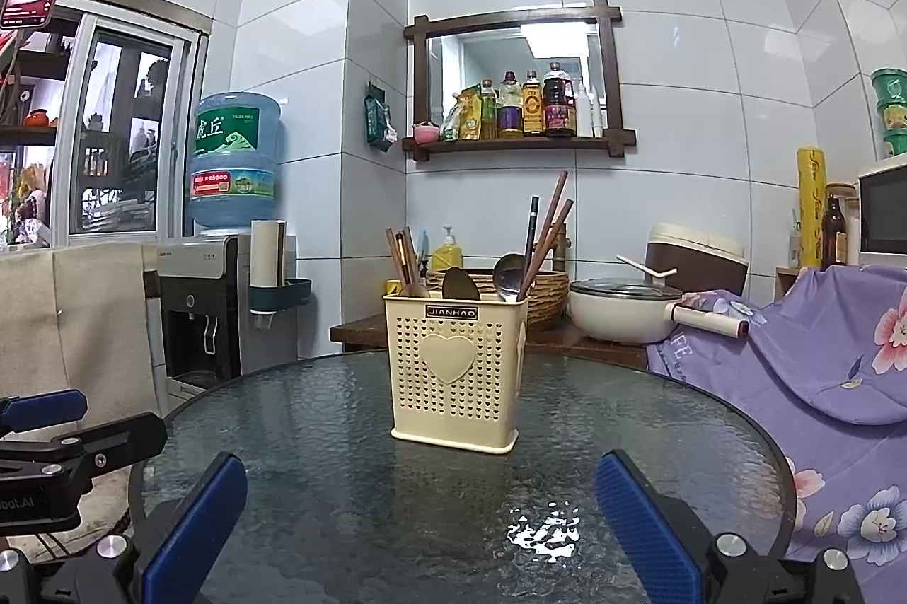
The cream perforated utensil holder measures 0.13 m across.
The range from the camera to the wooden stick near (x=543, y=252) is 0.42 m.
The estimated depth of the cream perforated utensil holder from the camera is 0.43 m.
